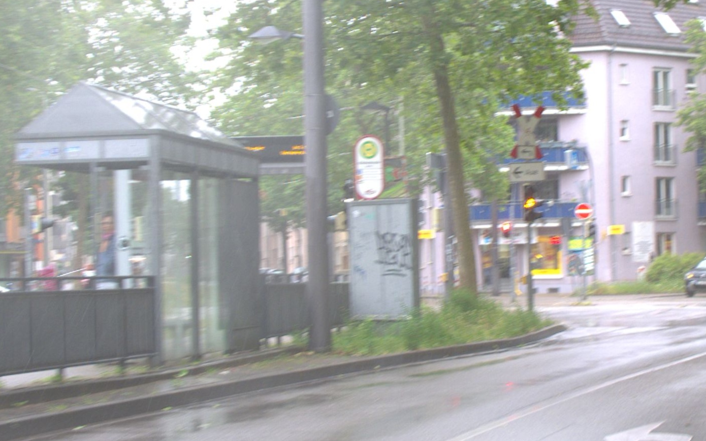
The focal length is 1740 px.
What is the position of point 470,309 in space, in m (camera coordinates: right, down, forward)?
(2.20, 1.65, 32.43)

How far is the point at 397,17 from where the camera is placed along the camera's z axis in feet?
105

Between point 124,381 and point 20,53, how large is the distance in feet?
126

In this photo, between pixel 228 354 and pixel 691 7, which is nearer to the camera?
pixel 228 354

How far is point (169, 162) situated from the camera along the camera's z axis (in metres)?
18.9

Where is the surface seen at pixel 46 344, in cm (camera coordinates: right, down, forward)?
(-279, 112, 1584)

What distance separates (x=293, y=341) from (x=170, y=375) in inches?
229

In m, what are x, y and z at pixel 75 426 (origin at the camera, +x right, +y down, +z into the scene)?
(-2.37, 1.75, 14.85)

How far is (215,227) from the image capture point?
20314mm

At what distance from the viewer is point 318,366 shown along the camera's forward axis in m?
21.5

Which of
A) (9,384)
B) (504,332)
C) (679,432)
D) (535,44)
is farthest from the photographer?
(535,44)

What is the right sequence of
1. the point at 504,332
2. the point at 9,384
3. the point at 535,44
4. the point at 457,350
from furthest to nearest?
the point at 535,44, the point at 504,332, the point at 457,350, the point at 9,384

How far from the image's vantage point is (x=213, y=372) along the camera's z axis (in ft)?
63.5

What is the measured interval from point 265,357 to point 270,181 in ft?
7.97

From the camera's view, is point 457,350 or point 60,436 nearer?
point 60,436

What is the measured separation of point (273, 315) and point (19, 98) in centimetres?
3373

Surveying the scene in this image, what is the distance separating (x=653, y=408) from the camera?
50.7 ft

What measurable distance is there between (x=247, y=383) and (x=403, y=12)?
14.5 meters

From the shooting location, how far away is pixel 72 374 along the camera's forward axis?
16281 mm

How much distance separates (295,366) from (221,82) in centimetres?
5934

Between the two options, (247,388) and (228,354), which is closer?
(247,388)

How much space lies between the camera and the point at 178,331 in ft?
62.6

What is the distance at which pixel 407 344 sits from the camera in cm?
2495
